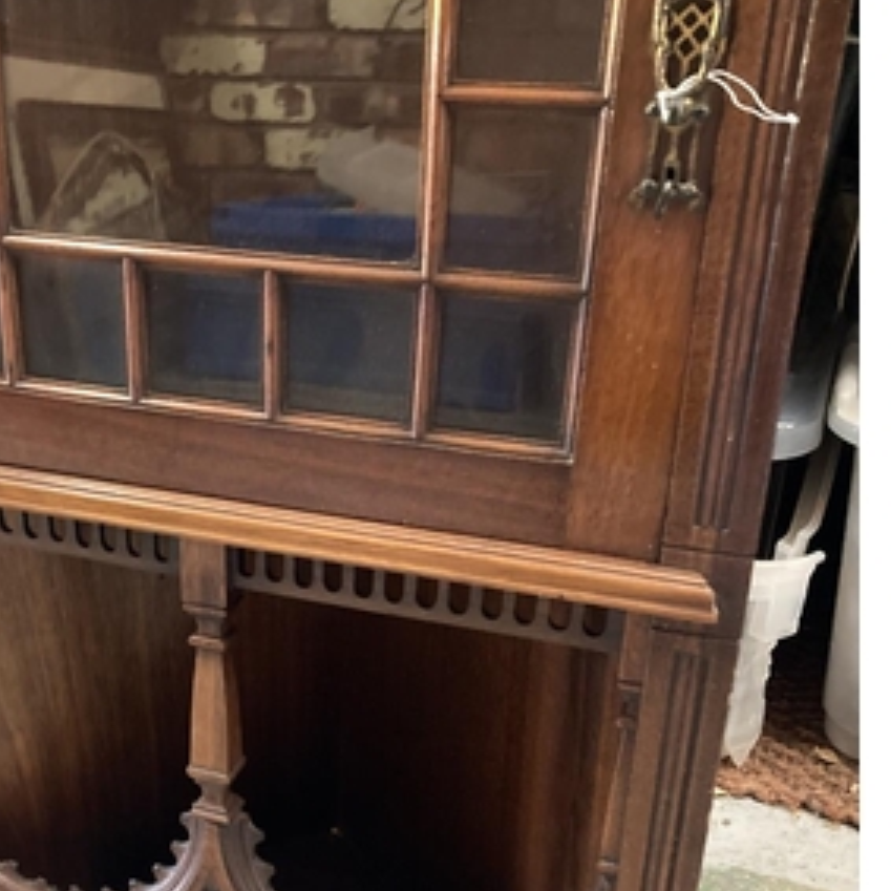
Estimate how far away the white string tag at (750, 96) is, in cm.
72.0
